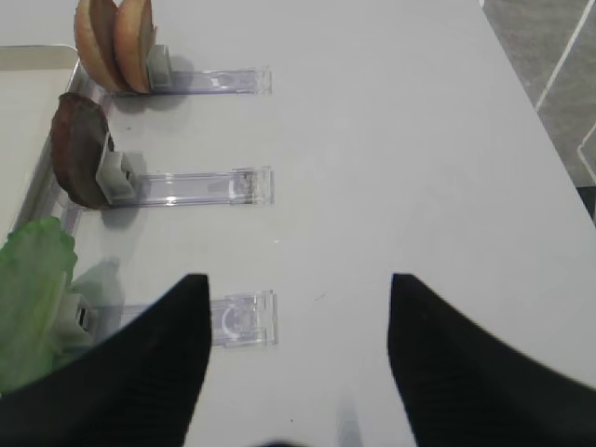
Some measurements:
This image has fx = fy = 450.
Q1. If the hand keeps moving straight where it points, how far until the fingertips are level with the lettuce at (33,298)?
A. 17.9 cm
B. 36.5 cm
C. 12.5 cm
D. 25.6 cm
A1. C

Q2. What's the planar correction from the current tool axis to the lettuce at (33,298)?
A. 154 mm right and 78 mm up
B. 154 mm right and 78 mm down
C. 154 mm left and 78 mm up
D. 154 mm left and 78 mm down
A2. D

